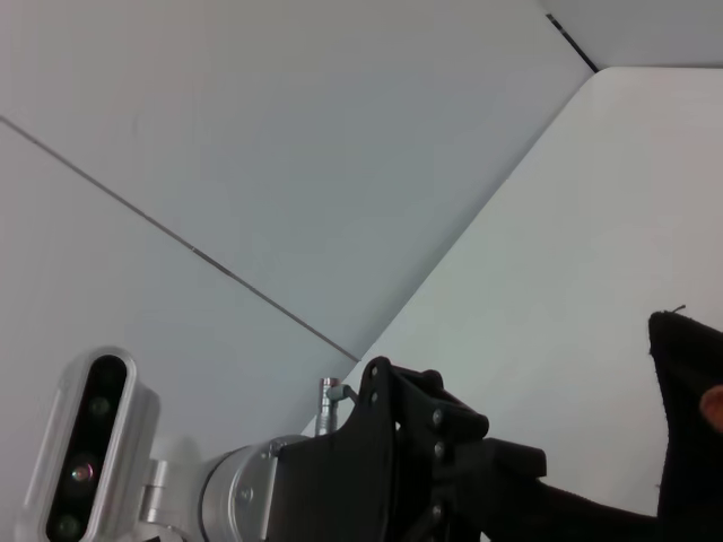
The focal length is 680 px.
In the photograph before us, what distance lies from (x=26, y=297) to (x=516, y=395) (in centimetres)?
44.5

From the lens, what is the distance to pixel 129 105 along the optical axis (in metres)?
0.61

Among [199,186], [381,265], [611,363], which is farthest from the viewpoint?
[381,265]

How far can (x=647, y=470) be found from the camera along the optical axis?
408 millimetres

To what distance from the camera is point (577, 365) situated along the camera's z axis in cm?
49.8

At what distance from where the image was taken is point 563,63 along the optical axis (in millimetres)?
745

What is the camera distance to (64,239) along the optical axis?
2.059 ft

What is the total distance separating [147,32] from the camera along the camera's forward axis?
599mm

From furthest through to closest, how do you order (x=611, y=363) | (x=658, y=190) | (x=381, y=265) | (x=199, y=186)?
1. (x=381, y=265)
2. (x=199, y=186)
3. (x=658, y=190)
4. (x=611, y=363)

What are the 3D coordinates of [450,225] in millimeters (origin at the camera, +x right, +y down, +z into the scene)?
(89, -52, 754)

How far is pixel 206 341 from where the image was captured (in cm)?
70.1

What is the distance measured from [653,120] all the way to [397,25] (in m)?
0.26

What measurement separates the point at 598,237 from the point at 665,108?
0.456 feet

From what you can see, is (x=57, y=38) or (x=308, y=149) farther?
(x=308, y=149)

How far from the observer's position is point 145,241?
0.65 meters

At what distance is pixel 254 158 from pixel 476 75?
0.25 meters

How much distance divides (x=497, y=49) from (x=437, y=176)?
0.14m

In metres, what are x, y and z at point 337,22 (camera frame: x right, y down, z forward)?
(-0.030, -0.238, 0.653)

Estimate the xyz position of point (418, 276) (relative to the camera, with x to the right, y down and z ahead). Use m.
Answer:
(0.055, 0.004, 0.759)

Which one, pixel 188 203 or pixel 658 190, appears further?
pixel 188 203

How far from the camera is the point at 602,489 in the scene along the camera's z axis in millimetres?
424

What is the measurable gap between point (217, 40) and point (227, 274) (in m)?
0.22

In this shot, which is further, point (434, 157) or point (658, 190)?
point (434, 157)
